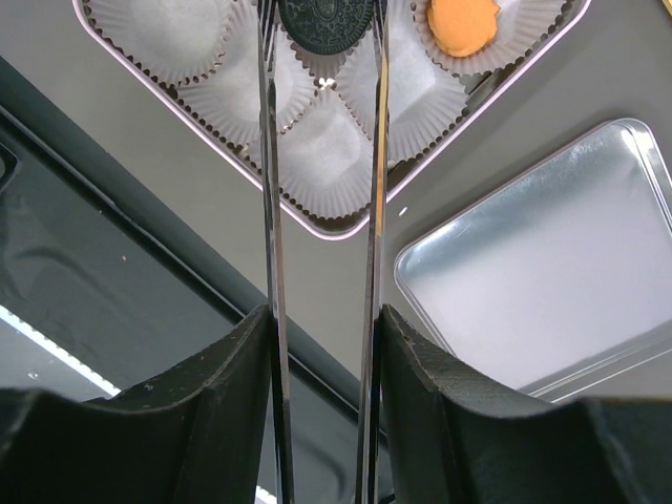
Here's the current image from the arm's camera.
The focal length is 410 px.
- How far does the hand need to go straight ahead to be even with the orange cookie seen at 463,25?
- 15.5 cm
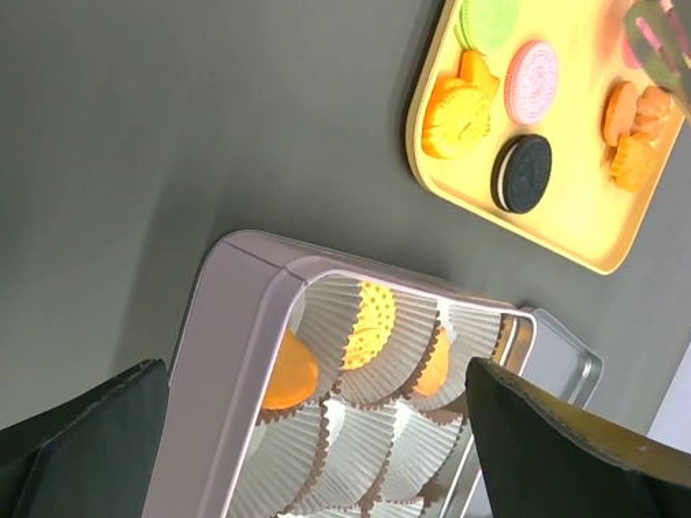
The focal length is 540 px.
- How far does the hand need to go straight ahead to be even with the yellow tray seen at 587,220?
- 23.3 cm
